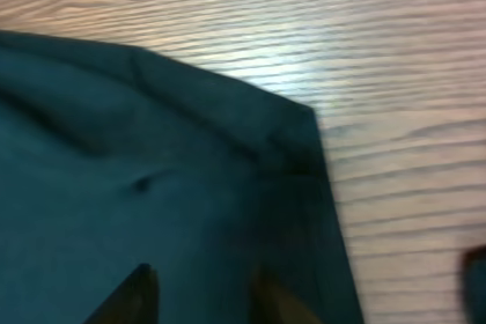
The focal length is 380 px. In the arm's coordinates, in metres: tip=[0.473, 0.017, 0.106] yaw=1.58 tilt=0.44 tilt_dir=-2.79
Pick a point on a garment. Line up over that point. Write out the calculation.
Garment: pixel (54, 160)
Going straight down, the gripper lands at: (233, 208)
Gap right in the picture ≈ -0.105 m
Gap up in the picture ≈ 0.024 m
Picture right, in the arm's axes = (cos(yaw), sin(yaw)) = (cos(1.58), sin(1.58)) = (-0.009, 1.000)
Picture up, in the arm's axes = (-sin(yaw), cos(yaw)) = (-1.000, -0.009)
Move = gap right * picture right + gap up * picture up = -0.105 * (-0.009, 1.000) + 0.024 * (-1.000, -0.009) = (-0.023, -0.105) m
Target = tip + move = (0.473, 0.017) + (-0.023, -0.105) = (0.450, -0.088) m
Length of the move = sqrt((-0.023)^2 + (-0.105)^2) = 0.107 m
Lined up before moving (within 0.02 m)? 0.107 >= 0.02, so no
